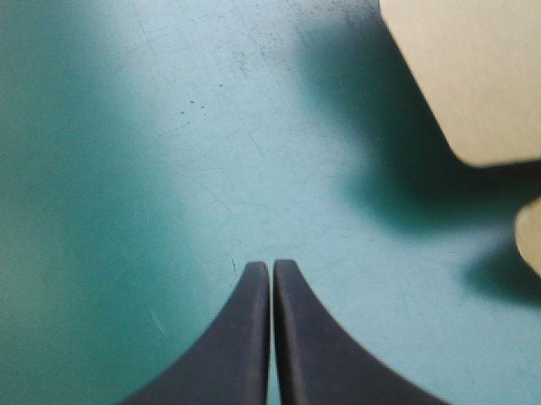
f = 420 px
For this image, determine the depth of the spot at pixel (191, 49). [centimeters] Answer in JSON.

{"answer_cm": 38.2}

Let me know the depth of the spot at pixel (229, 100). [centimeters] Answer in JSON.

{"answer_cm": 34.8}

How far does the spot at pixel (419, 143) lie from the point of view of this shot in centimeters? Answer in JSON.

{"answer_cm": 32.5}

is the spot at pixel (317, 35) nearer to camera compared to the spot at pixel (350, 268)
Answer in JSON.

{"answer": false}

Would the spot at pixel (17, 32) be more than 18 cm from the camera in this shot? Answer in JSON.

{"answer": true}

